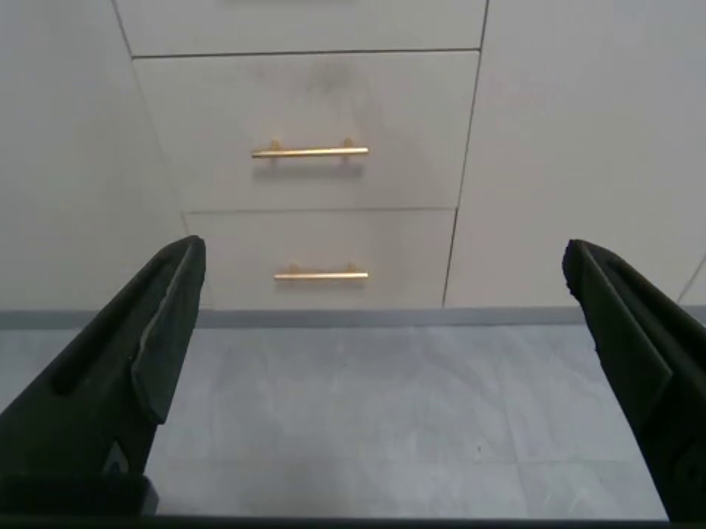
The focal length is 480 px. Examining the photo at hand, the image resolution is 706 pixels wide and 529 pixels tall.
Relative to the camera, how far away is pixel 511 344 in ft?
3.007

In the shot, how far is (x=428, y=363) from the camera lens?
896 mm

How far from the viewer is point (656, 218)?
713 mm

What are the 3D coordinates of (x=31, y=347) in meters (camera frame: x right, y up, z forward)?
(-0.681, -0.176, 1.007)

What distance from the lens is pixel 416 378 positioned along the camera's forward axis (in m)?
0.876

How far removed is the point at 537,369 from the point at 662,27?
1.887 feet

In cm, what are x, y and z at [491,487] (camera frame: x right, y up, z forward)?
(21.4, -34.5, 73.9)

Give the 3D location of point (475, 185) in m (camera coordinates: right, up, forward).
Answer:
(0.173, 0.111, 0.679)

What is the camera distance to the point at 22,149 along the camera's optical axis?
0.662 m

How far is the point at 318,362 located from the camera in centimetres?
91.5

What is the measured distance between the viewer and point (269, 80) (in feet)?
1.899

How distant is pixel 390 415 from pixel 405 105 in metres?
0.514

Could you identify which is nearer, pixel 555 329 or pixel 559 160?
pixel 559 160

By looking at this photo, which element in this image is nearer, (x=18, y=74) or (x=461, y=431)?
(x=18, y=74)

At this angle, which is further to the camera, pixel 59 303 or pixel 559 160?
pixel 59 303

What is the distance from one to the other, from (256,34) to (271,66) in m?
0.039

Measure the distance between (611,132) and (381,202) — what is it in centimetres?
31.4

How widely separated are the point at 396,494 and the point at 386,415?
13.1 cm

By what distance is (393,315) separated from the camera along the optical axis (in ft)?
3.126

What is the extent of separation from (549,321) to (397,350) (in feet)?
1.004

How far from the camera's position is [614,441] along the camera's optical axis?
2.558ft
